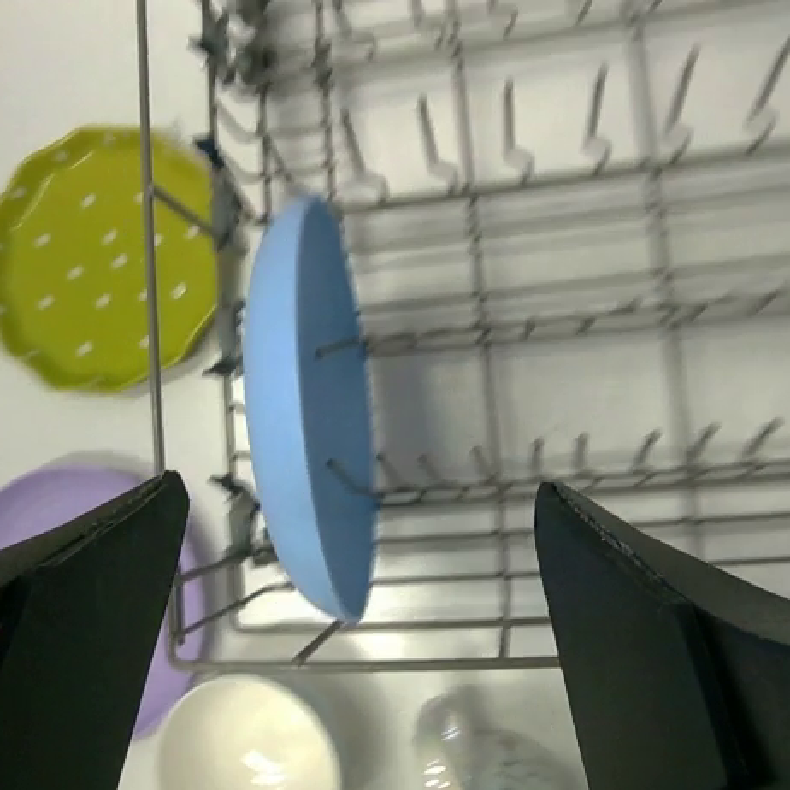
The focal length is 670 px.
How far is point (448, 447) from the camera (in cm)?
44.2
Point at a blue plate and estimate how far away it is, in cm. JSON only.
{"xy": [305, 488], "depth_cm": 23.3}
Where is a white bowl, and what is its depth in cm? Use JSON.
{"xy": [247, 753], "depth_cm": 43.8}
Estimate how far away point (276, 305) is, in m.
0.240
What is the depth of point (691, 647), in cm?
7.4
